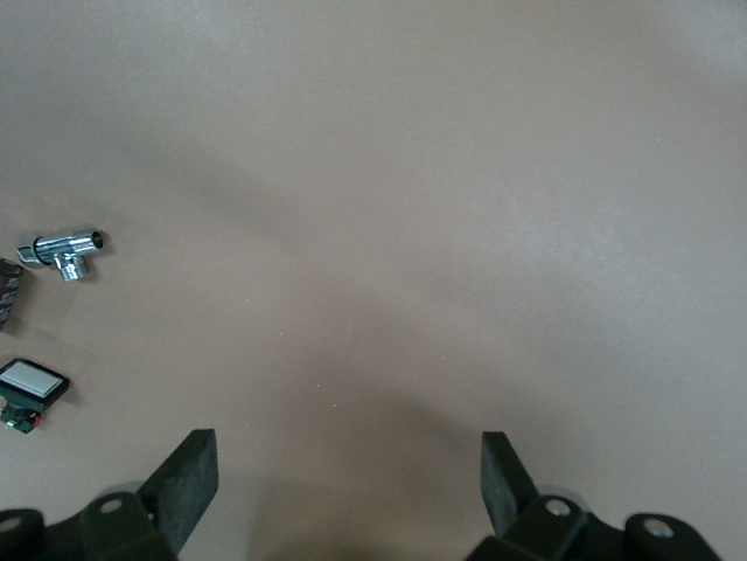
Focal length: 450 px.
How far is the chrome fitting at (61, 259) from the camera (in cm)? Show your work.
Real span ~ 3.6 cm
Opposite edges: (59, 236), (64, 280)
Span in pixels = sqrt((64 - 59)**2 + (280 - 236)**2) = 44 px
Depth = focal length * real span / span in pixels = 450 * 3.6 / 44 = 36.8 cm
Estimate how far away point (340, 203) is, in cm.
37.2
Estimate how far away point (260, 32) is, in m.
0.334
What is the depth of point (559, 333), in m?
0.410
